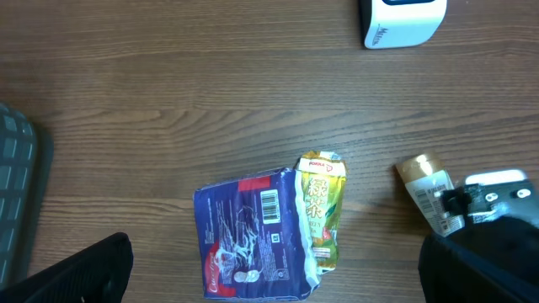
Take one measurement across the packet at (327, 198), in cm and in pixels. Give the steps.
Actual size ≈ 12.1 cm
Edge pixels: (318, 151), (338, 253)
Size in pixels = √((338 - 318)² + (253 - 151)²) = 104 px
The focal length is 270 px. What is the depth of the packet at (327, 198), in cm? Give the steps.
Distance from the camera = focal length × actual size / size in pixels = 270 × 12.1 / 104 = 31.4 cm
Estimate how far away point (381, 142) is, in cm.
36.5
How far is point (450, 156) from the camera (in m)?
0.36
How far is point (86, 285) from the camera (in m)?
0.07
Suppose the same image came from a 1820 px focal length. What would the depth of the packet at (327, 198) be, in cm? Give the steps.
Distance from the camera = focal length × actual size / size in pixels = 1820 × 12.1 / 104 = 211.8 cm
